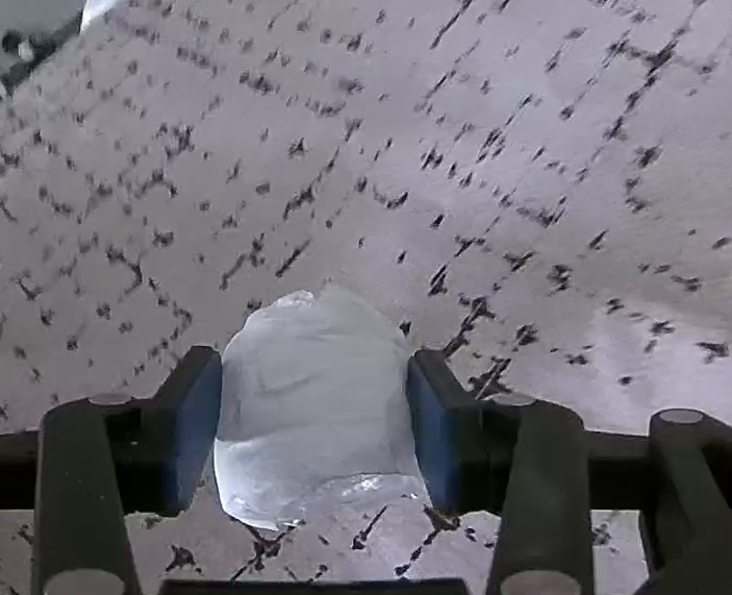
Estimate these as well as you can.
Guess how far the bedspread at pixel <606, 139> is from the lens.
=> 28.0 centimeters
dist the spot at <494, 243> to the spot at <624, 324>?
=> 5.9 centimeters
the depth at the white soft wad at pixel <314, 410>?
=> 13.0 centimeters
For the spot at <244, 224> and the spot at <297, 486>, whose distance to the camera is larger?
=> the spot at <244, 224>
How far off is the bedspread at pixel <606, 139> from the spot at <681, 425>?
=> 21.0 centimeters
